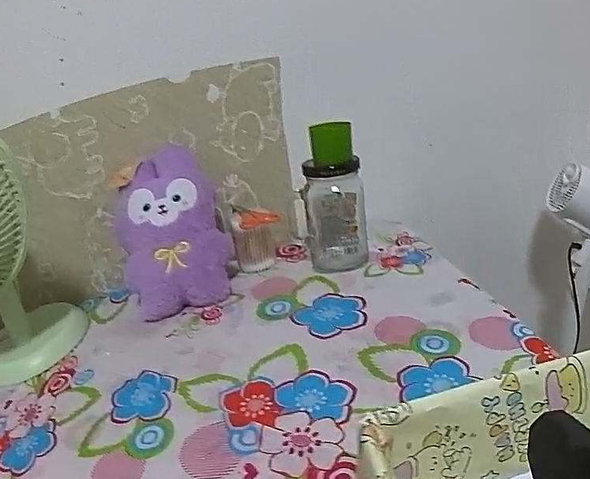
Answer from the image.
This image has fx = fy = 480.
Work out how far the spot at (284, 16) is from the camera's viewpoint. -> Somewhere near 25.3 inches.
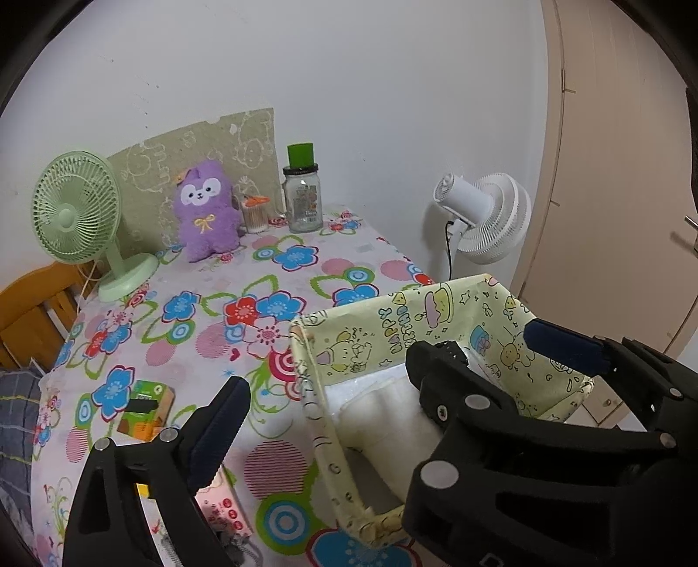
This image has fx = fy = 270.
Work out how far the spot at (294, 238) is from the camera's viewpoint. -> Somewhere near 21.1 inches.
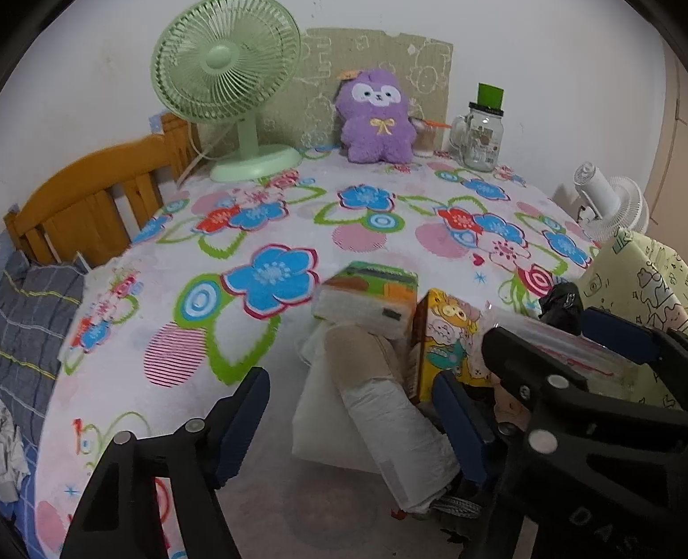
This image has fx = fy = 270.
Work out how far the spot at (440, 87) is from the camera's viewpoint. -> Somewhere near 18.9 inches.
